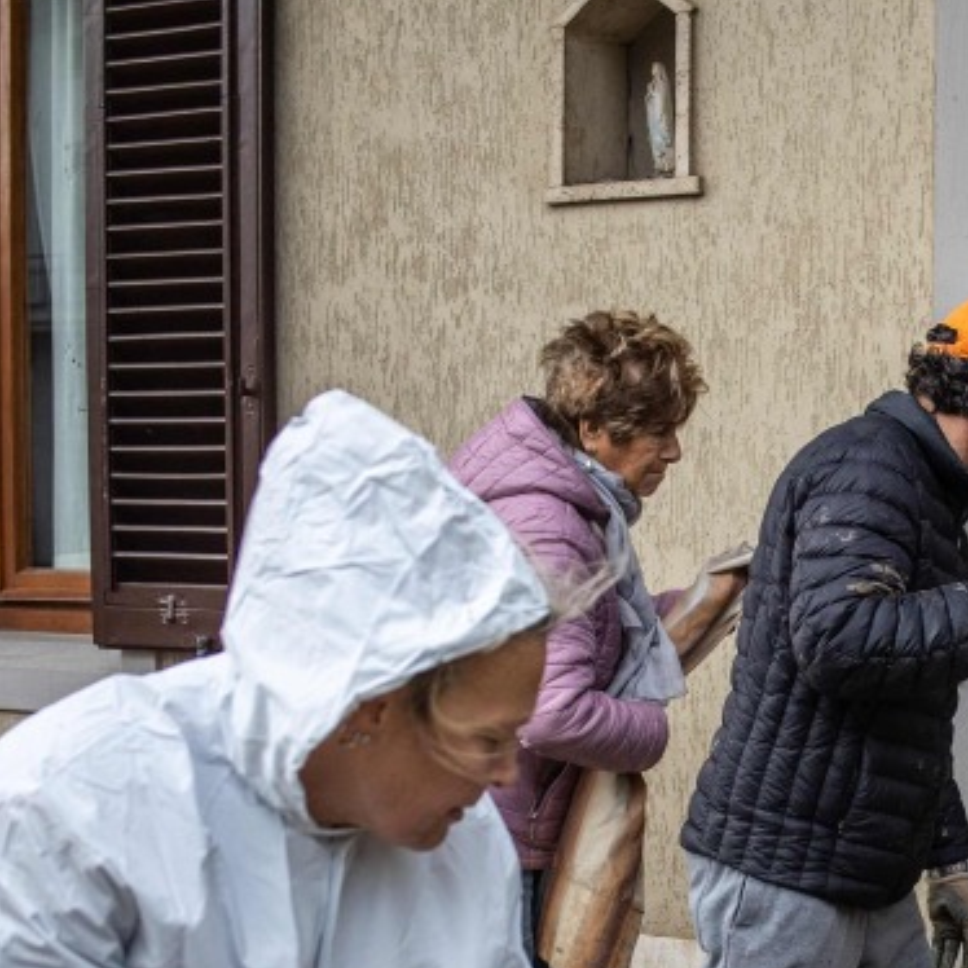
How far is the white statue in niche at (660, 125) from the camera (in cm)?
579.3
